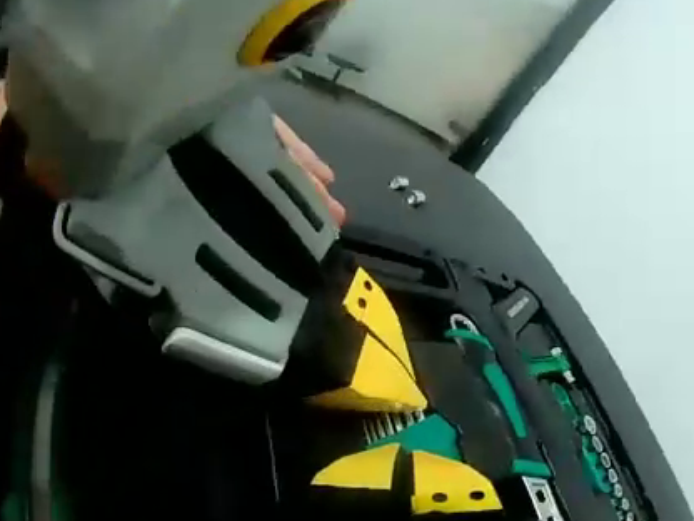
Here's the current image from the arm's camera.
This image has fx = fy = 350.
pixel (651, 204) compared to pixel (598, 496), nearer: Pixel (598, 496).
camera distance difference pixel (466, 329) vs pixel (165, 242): 127mm.
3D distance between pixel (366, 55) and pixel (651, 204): 585mm.
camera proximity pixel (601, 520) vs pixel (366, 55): Pixel (601, 520).
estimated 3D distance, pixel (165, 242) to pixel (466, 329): 177mm.
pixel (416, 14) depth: 563mm.
